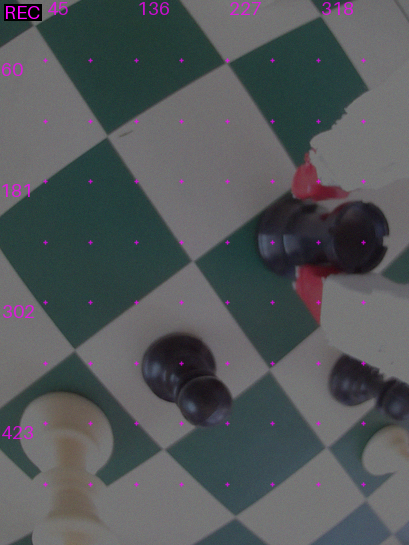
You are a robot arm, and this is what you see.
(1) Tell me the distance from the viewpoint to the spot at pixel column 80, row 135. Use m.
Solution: By my estimate, the spot at pixel column 80, row 135 is 0.104 m from the camera.
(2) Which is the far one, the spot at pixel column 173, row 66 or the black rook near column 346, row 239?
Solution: Ranking the spot at pixel column 173, row 66 and the black rook near column 346, row 239 by depth, the farther comes out as the spot at pixel column 173, row 66.
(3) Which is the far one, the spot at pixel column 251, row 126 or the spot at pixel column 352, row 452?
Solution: Depth comparison of the spot at pixel column 251, row 126 and the spot at pixel column 352, row 452: the farther is the spot at pixel column 352, row 452.
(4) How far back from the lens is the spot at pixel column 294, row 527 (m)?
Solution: The camera depth at the spot at pixel column 294, row 527 is 0.135 m.
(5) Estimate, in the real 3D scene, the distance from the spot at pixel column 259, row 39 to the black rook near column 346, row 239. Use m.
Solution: A string stretched from the spot at pixel column 259, row 39 to the black rook near column 346, row 239 would measure 0.064 m.
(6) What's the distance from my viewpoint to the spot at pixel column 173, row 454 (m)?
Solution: The spot at pixel column 173, row 454 sits 0.119 m from the camera.
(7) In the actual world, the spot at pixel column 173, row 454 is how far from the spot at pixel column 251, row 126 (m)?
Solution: From the spot at pixel column 173, row 454 to the spot at pixel column 251, row 126 it is 0.090 m.
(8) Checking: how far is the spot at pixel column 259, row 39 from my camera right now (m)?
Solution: The distance from the camera to the spot at pixel column 259, row 39 is 0.113 m.
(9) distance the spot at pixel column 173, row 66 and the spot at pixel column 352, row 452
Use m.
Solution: The distance separating the spot at pixel column 173, row 66 and the spot at pixel column 352, row 452 is roughly 0.129 m.
